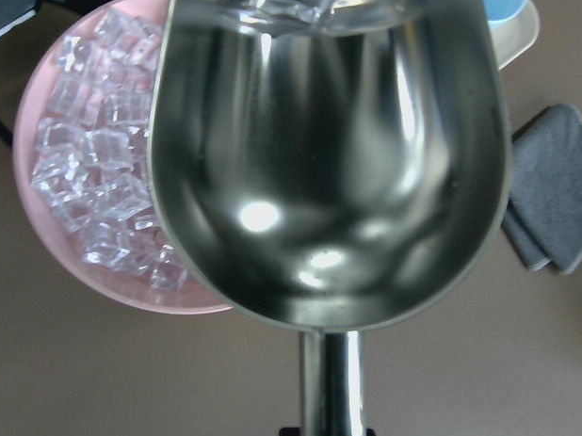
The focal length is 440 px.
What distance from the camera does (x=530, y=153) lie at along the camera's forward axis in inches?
15.18

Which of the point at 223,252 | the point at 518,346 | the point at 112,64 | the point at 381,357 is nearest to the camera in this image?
the point at 223,252

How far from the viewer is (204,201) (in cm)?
12.5

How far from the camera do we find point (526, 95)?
40.9 centimetres

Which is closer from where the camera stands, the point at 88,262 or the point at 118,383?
the point at 88,262

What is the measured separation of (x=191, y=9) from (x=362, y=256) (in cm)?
8.6

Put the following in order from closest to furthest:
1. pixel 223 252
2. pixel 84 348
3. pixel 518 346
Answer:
pixel 223 252
pixel 84 348
pixel 518 346

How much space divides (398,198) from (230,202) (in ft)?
0.168

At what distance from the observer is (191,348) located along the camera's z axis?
12.86 inches

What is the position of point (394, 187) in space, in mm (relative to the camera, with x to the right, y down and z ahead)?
(32, -9, 134)

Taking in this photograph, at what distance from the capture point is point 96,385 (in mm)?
312

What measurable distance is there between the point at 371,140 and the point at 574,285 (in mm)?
361

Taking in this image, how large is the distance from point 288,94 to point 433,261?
6.8 cm

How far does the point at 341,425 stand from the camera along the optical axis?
0.108 metres

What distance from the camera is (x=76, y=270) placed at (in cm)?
24.6

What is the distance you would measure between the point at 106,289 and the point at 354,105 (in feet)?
0.602

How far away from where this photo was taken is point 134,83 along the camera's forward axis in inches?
11.08

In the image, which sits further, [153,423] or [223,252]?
[153,423]

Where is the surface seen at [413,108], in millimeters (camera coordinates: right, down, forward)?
(38, -34, 135)

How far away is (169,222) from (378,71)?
79mm

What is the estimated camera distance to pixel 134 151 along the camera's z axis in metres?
0.278

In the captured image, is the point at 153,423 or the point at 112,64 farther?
the point at 153,423

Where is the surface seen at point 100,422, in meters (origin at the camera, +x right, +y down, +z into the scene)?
(-0.136, 0.145, 0.309)
